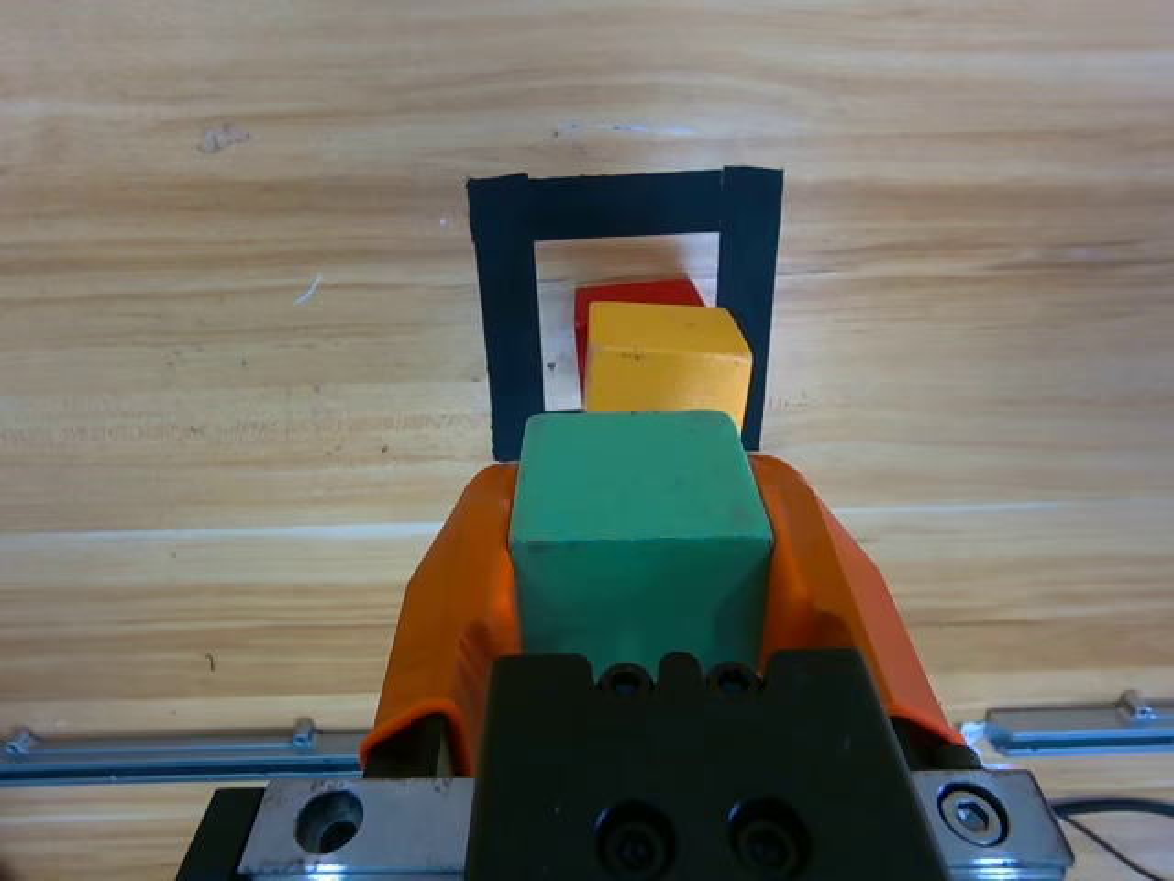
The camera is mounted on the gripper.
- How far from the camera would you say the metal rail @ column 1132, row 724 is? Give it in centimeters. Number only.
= 33.1
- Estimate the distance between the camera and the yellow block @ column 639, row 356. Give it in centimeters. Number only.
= 17.7
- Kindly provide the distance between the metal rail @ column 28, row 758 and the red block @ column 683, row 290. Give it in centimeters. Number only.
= 36.5
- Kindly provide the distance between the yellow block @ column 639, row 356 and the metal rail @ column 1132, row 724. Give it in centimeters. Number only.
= 32.3
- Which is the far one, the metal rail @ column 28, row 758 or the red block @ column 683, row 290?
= metal rail
